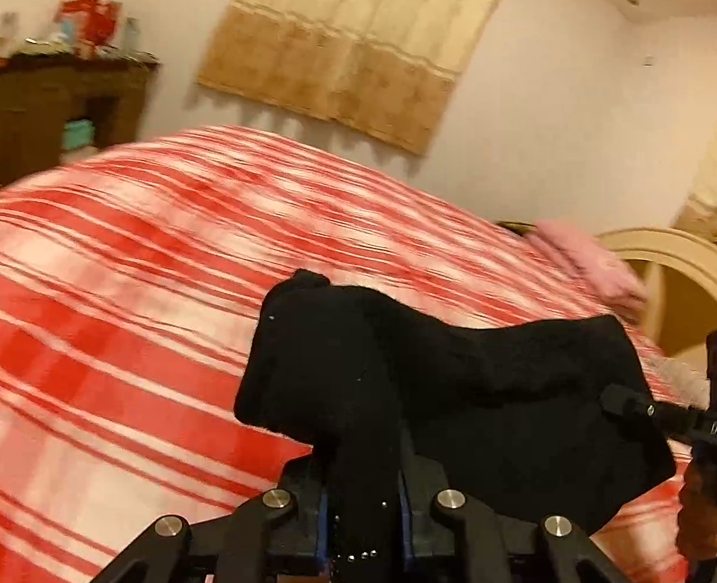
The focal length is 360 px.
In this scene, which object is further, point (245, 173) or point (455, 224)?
point (455, 224)

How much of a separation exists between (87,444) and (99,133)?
2173 mm

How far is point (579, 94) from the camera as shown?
1.845 metres

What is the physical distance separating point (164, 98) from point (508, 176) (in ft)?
7.530

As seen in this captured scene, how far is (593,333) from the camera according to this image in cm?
22.7

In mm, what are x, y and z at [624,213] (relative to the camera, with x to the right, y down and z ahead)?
(1430, -474, 1512)

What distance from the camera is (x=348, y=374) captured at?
0.343 ft

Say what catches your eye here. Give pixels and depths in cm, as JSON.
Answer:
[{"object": "plaid bed", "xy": [66, 343], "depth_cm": 16.6}, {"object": "black pants", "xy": [471, 395], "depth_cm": 14.6}]

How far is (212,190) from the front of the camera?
0.469 m

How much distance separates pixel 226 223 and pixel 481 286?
443mm

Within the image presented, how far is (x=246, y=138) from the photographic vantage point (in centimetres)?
100.3

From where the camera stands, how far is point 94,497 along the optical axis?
0.365ft

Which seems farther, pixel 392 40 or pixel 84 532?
pixel 392 40

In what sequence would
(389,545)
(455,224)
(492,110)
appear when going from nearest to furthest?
(389,545) → (455,224) → (492,110)

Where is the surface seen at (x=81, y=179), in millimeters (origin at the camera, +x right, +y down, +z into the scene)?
(-344, -155, 332)

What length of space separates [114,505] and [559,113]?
8.842ft

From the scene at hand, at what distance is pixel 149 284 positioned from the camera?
25.5cm

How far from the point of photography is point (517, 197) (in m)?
2.229
